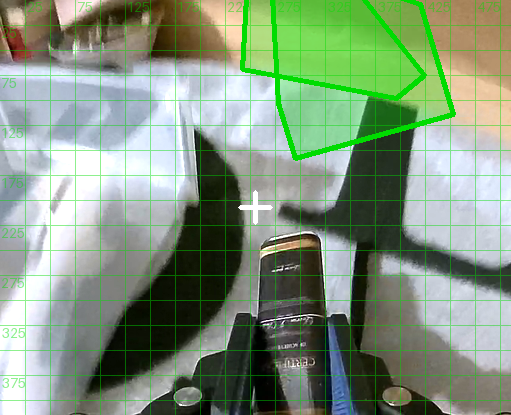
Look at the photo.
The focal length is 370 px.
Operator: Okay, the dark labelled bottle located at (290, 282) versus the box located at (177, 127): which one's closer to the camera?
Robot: the dark labelled bottle
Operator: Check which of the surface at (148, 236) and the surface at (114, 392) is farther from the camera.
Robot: the surface at (148, 236)
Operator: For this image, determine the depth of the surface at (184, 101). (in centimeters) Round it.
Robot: approximately 16 cm
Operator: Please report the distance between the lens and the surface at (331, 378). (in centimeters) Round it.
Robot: approximately 9 cm
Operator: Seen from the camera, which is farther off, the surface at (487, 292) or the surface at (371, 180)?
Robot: the surface at (371, 180)
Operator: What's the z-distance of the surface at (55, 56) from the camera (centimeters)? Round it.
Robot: approximately 28 cm
